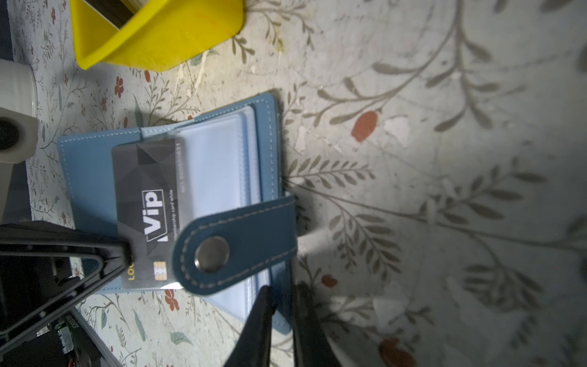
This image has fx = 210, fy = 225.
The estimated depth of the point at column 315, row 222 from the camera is 3.5 inches.
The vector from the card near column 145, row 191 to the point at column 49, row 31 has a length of 12.9 inches.
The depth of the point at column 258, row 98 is 3.8 inches.
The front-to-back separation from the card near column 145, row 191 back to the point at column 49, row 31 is 5.8 inches.
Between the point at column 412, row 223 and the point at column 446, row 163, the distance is 0.8 inches.
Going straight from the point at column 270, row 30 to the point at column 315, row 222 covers 3.3 inches.
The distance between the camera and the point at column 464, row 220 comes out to 2.5 inches.
